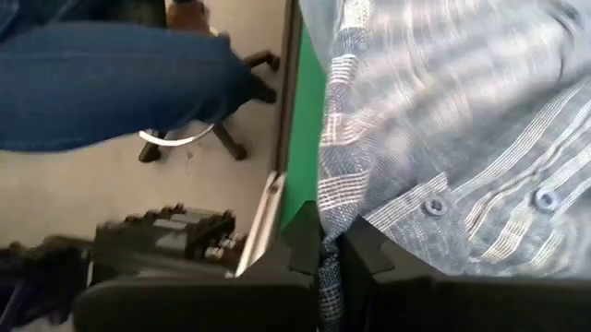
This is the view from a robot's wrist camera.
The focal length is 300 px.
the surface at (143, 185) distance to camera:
1273 mm
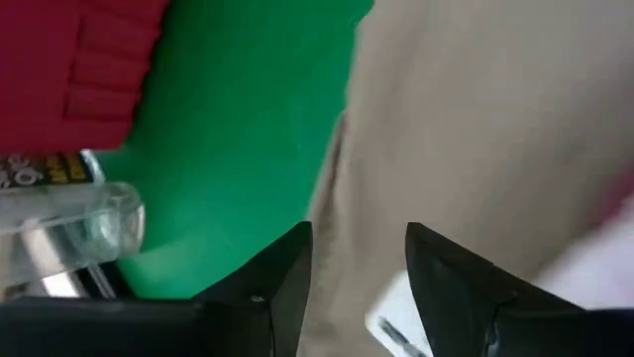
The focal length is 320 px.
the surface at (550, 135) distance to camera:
145 mm
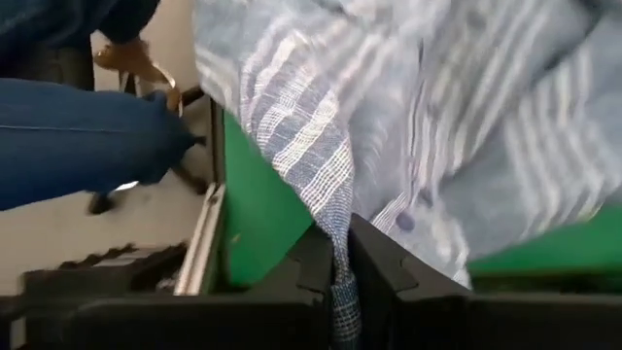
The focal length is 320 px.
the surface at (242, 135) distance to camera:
340 mm
